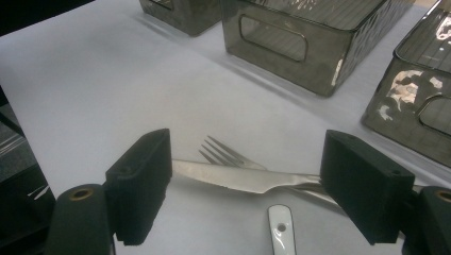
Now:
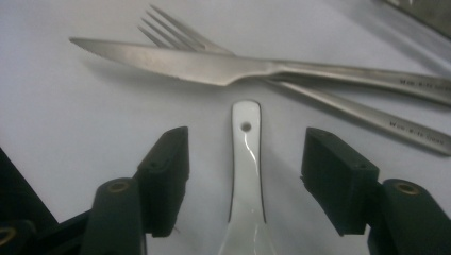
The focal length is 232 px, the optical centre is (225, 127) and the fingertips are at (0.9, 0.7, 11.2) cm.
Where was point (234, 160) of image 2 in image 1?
out of view
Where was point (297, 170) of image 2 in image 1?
out of view
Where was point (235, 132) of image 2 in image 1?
[273, 232]
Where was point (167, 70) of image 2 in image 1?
[219, 182]
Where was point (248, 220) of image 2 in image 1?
out of view
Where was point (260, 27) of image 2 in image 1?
[283, 148]
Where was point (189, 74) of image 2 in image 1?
[235, 185]
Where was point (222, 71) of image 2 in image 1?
[260, 182]
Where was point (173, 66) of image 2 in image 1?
[223, 178]
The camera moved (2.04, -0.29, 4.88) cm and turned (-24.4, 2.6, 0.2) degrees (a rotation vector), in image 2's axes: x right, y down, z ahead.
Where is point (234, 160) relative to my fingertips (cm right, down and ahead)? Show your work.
Same point in image 1: out of view, so can't triangulate
Depth ≈ 12.8 cm
Right of the camera = (x − centre x) × depth / focal length = (234 − 225) × 12.8 / 232 = 0.5 cm
Down from the camera = (y − centre y) × depth / focal length = (160 − 127) × 12.8 / 232 = 1.8 cm
From the fingertips = (right, down, depth) − fingertips = (0.5, 1.8, 12.8) − (0.9, 0.7, 11.2) = (-0.4, 1.1, 1.6) cm
Would the fingertips close on that exact spot? maybe
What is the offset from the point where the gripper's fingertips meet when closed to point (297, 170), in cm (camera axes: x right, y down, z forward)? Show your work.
Same point in image 1: out of view, so can't triangulate
Depth ≈ 13.3 cm
Right of the camera = (x − centre x) × depth / focal length = (297 − 225) × 13.3 / 232 = 4.1 cm
Down from the camera = (y − centre y) × depth / focal length = (170 − 127) × 13.3 / 232 = 2.5 cm
From the fingertips = (right, down, depth) − fingertips = (4.1, 2.5, 13.3) − (0.9, 0.7, 11.2) = (3.2, 1.8, 2.1) cm
Would the fingertips close on that exact spot? no
